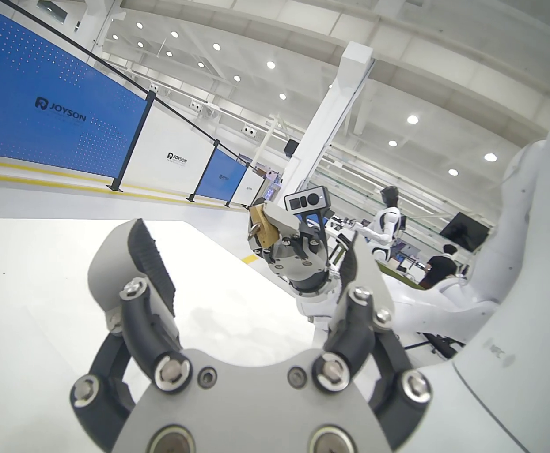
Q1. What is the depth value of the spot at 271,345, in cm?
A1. Approximately 43.4 cm.

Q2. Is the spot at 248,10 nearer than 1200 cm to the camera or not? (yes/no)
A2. Yes.

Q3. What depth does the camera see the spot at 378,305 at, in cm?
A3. Approximately 9.4 cm.

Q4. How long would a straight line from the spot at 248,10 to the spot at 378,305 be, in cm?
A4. Approximately 710.9 cm.

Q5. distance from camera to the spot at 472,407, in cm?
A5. Approximately 23.3 cm.

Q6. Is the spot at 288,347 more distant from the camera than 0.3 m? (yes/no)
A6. Yes.

